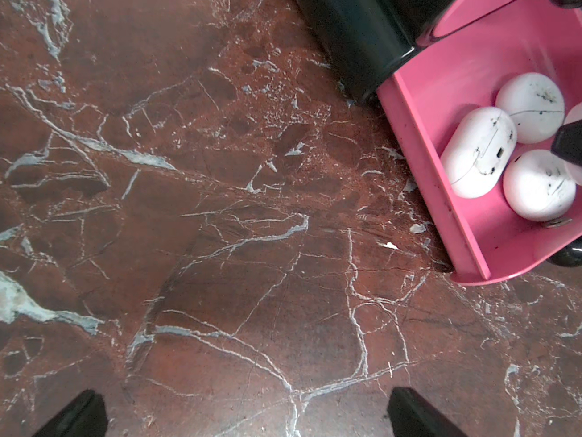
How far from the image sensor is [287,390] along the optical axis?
18.8 centimetres

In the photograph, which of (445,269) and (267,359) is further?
(445,269)

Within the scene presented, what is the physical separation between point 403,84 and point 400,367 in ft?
0.569

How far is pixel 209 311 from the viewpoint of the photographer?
184 mm

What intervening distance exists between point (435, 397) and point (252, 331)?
5.24 inches

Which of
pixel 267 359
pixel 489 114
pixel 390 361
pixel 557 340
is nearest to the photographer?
pixel 267 359

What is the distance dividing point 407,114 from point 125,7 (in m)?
0.209

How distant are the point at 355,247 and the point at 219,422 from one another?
14.0 cm

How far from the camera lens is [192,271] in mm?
185

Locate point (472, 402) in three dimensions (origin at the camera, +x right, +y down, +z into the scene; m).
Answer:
(0.123, 0.120, 0.225)

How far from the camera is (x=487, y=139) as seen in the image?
228 millimetres

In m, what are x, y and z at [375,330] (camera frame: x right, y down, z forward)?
(0.056, 0.073, 0.214)

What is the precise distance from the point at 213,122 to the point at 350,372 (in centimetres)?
18.4

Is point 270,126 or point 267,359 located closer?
point 267,359

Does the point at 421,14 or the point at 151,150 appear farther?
the point at 151,150

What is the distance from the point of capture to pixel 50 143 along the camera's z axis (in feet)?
0.572

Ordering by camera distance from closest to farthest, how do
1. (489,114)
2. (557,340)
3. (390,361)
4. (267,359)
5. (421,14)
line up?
(421,14)
(267,359)
(390,361)
(489,114)
(557,340)

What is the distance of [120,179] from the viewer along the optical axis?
0.183 metres

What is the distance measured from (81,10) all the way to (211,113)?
114 millimetres

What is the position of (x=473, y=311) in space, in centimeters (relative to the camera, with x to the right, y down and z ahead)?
(13.1, 6.4, 24.0)

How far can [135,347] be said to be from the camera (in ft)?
0.546

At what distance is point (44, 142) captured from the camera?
0.173 meters

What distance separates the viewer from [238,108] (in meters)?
0.218
